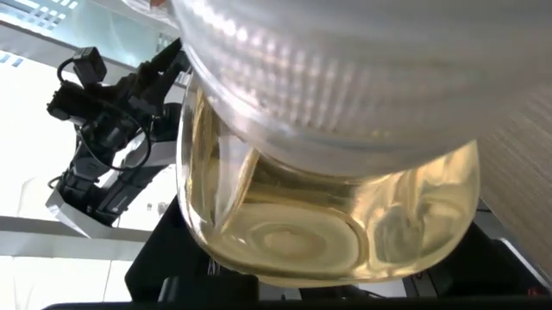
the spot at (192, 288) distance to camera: 6.5 cm.
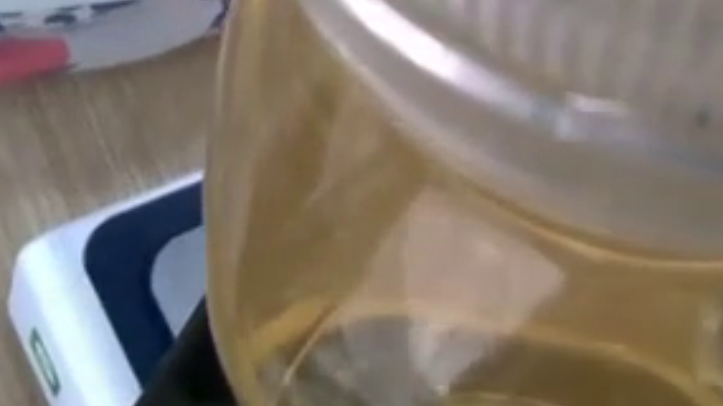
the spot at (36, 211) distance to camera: 25.0 cm.
